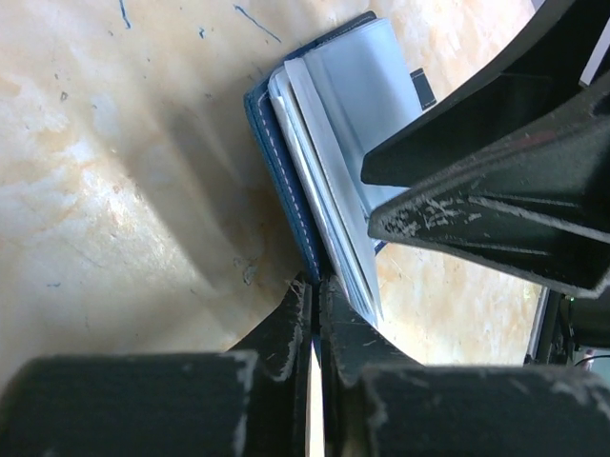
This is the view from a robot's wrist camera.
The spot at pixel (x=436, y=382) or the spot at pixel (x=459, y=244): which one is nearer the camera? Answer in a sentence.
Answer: Measured from the camera, the closer of the spot at pixel (x=436, y=382) and the spot at pixel (x=459, y=244) is the spot at pixel (x=436, y=382).
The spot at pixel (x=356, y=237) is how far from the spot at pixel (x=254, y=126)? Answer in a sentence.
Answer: Measured in 3D, the distance from the spot at pixel (x=254, y=126) to the spot at pixel (x=356, y=237) is 5.5 centimetres.
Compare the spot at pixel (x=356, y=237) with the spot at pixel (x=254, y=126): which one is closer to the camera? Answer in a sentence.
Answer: Between the spot at pixel (x=356, y=237) and the spot at pixel (x=254, y=126), the one closer to the camera is the spot at pixel (x=254, y=126).
